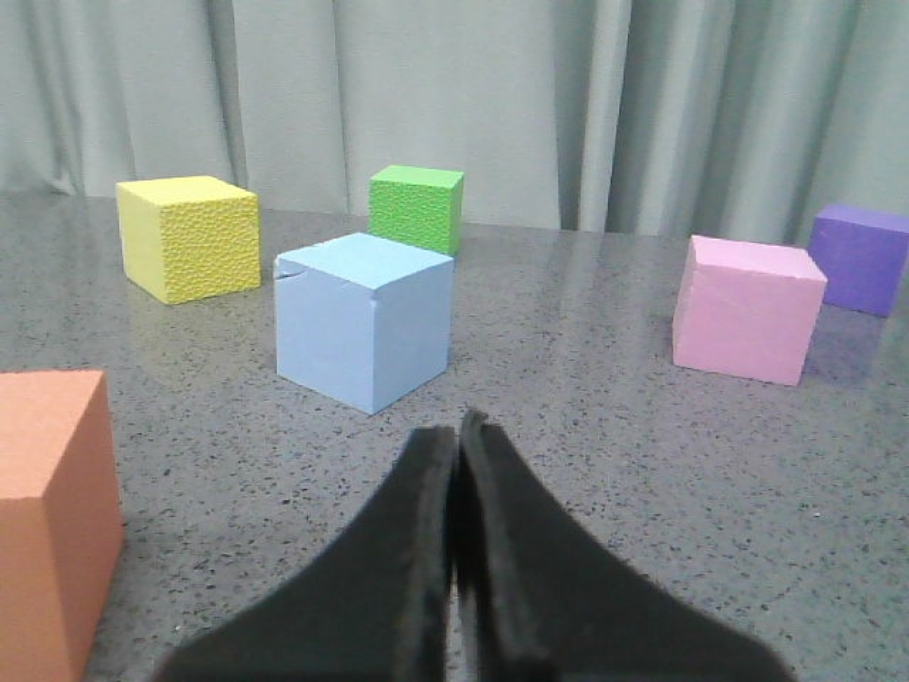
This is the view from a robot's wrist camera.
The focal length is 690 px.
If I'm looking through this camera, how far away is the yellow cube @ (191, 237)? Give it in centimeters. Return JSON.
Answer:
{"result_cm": 40}
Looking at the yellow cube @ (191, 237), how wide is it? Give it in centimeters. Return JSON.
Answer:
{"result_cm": 9}
